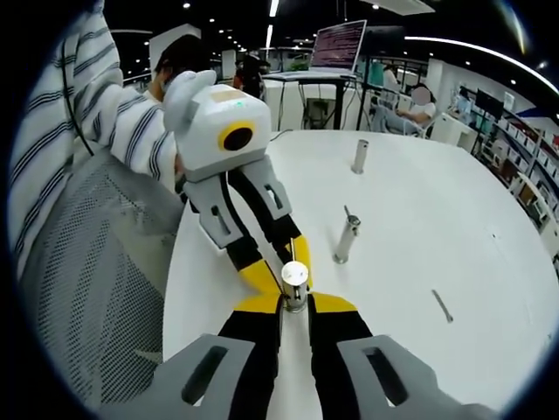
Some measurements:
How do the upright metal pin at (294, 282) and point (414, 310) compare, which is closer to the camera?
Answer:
the upright metal pin at (294, 282)
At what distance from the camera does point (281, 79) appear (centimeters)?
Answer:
45.2 centimeters
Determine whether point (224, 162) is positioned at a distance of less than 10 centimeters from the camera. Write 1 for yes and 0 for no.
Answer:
0
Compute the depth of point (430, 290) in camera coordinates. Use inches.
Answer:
6.3 inches
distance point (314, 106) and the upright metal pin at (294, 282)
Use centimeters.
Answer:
233.6 centimeters
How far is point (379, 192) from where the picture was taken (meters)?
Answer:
0.291 meters
